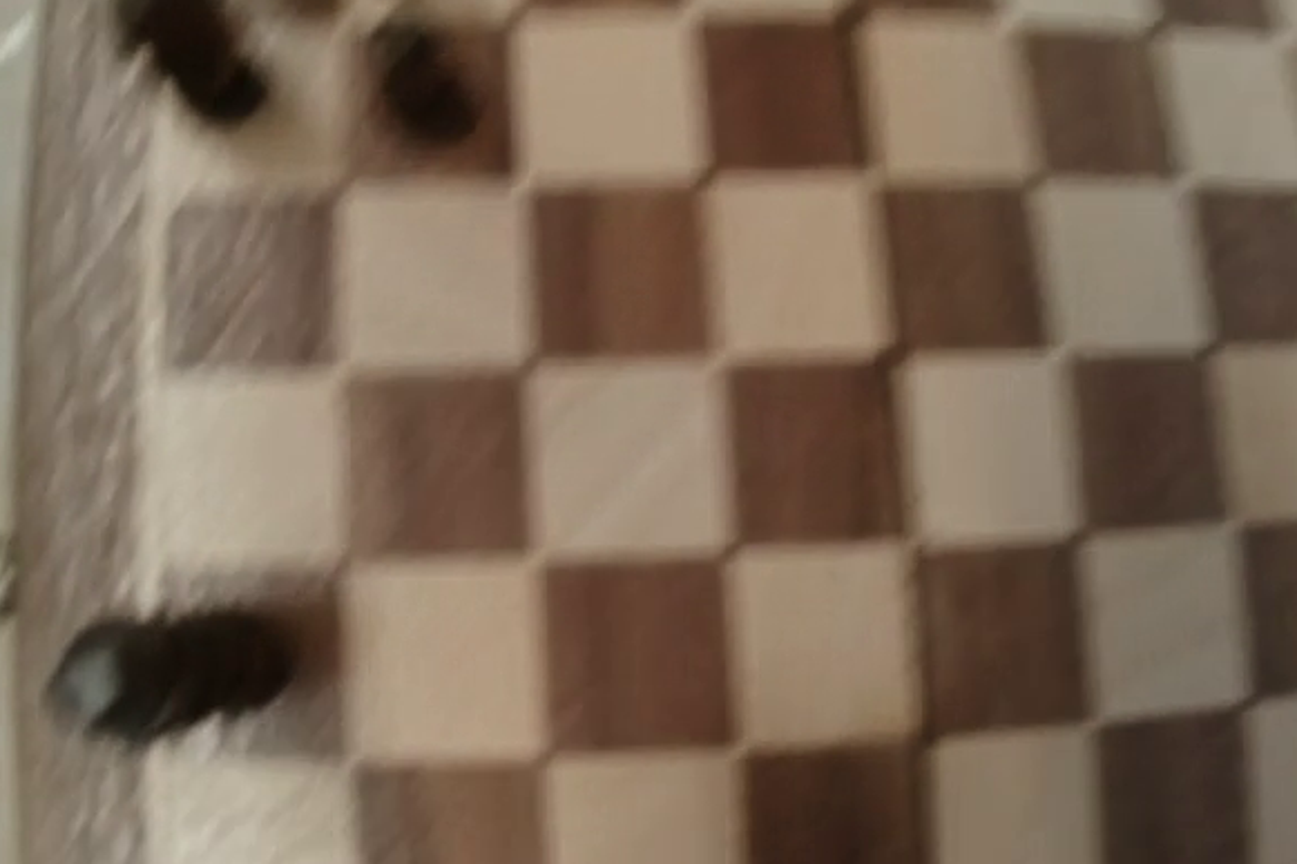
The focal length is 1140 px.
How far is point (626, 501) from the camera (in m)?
0.17
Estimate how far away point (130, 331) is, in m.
0.18
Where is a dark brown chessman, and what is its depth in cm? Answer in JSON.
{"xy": [132, 679], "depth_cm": 11.8}
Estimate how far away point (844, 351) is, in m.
0.18
